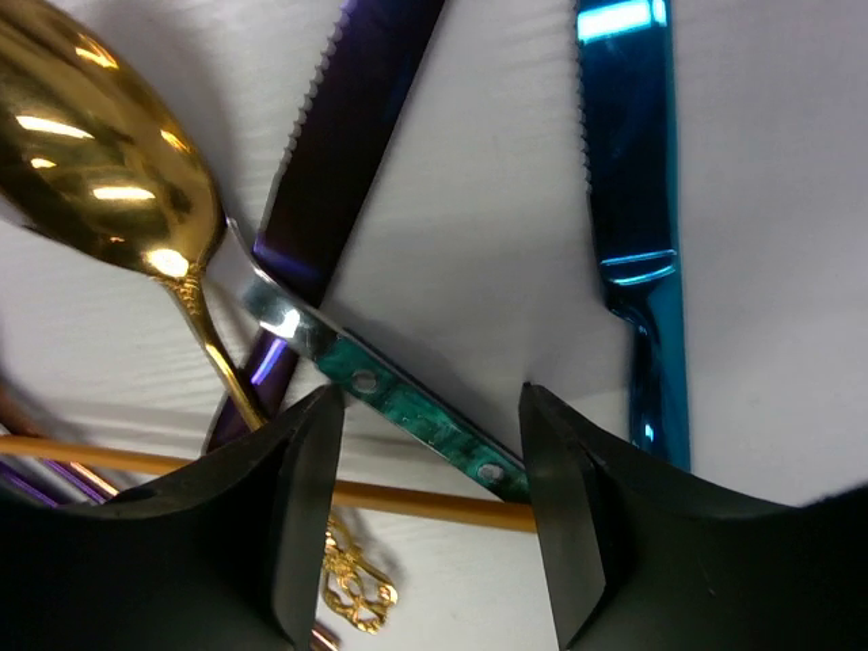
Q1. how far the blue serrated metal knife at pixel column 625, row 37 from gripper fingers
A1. About 97 mm.

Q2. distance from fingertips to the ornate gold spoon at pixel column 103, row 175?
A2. About 93 mm.

